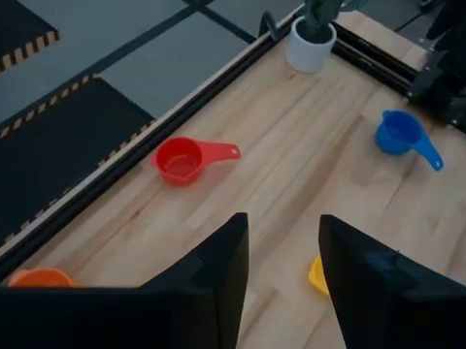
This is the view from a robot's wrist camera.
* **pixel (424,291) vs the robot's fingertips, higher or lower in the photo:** lower
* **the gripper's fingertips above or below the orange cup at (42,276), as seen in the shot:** above
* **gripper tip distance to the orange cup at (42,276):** 42.3 cm
